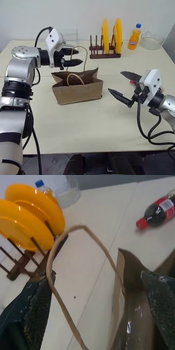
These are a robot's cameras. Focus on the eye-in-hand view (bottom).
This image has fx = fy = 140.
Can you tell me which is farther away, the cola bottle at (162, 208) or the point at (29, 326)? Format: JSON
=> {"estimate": "cola bottle at (162, 208)"}
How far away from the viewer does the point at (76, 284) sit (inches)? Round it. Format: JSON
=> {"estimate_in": 13}
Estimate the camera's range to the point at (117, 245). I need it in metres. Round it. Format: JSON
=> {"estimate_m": 0.38}
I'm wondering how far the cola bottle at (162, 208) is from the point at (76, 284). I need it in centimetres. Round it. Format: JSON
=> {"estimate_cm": 28}
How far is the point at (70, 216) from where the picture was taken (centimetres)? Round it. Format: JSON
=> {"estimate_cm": 57}
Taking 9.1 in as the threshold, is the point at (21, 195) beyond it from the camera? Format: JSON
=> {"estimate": true}
